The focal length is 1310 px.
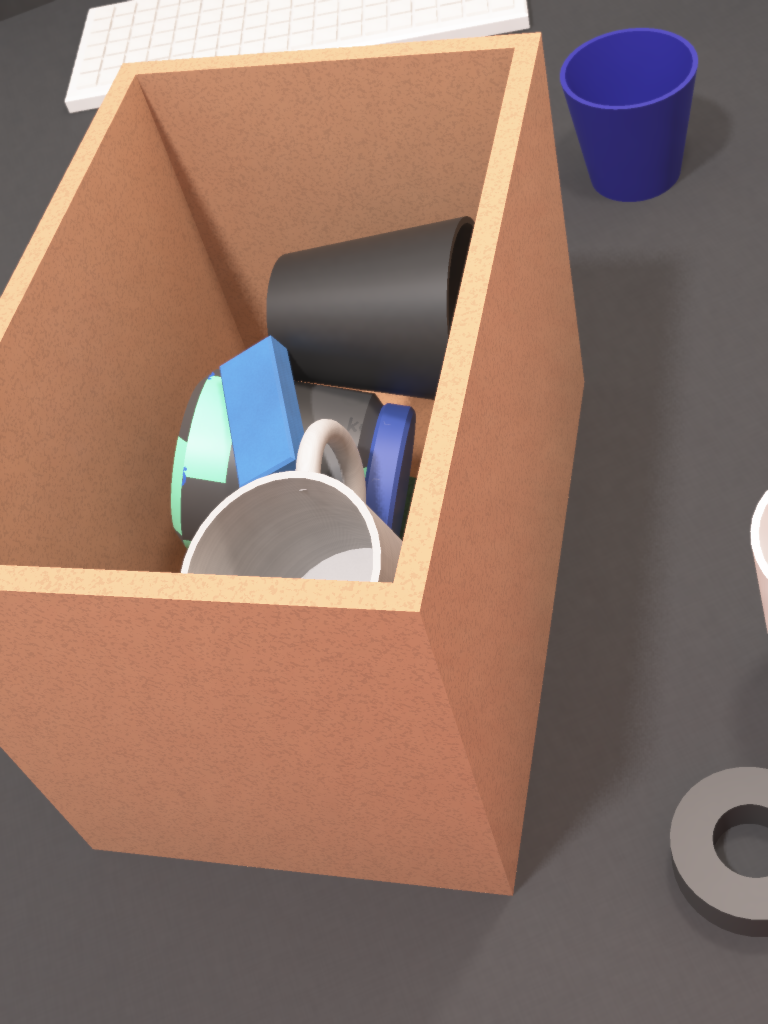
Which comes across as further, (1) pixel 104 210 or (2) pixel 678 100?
(2) pixel 678 100

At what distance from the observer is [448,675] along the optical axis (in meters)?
0.430

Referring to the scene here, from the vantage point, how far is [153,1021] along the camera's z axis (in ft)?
1.828

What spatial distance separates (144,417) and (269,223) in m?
0.124

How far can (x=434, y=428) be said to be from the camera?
43.5cm

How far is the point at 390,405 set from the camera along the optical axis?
0.600 m

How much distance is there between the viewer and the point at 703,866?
0.530 metres

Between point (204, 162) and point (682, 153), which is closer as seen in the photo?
point (204, 162)

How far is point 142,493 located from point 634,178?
1.227ft

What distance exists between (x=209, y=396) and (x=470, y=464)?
17.4 centimetres

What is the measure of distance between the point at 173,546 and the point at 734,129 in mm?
460

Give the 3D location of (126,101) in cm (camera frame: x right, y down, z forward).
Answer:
(-11.9, -19.0, 60.4)

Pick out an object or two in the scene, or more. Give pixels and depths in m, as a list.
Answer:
- cup [637, 133]: 0.768 m

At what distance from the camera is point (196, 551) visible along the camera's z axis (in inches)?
20.17

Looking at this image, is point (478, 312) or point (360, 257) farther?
point (360, 257)

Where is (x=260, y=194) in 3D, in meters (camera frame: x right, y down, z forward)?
(-0.062, -0.159, 0.656)

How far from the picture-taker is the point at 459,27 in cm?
95.7

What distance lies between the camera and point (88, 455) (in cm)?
57.9
